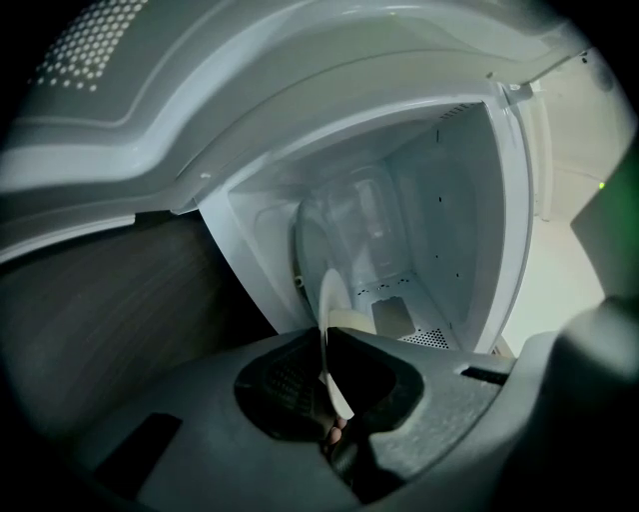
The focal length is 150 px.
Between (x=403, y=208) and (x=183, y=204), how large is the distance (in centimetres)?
34.6

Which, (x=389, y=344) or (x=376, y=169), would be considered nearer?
(x=389, y=344)

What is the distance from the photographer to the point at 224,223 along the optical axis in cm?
9.7

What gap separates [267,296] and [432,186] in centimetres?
23.6

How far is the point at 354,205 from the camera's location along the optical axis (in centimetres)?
32.5

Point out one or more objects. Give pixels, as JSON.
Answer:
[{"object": "white plate", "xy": [327, 295]}]

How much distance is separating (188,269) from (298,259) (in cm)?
10.3

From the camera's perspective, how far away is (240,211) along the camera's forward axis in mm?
99

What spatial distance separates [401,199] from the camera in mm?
279

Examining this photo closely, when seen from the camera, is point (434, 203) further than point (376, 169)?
No

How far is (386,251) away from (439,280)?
0.147 m

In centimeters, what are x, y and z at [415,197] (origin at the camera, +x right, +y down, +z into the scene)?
(16.4, -9.8, 22.7)

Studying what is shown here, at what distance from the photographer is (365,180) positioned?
0.965ft

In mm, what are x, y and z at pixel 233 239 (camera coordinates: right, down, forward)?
(-65, -11, 102)

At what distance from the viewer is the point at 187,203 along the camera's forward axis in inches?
3.14

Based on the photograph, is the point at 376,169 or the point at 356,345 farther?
the point at 376,169

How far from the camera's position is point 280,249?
0.139 metres

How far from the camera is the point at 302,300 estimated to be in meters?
0.152
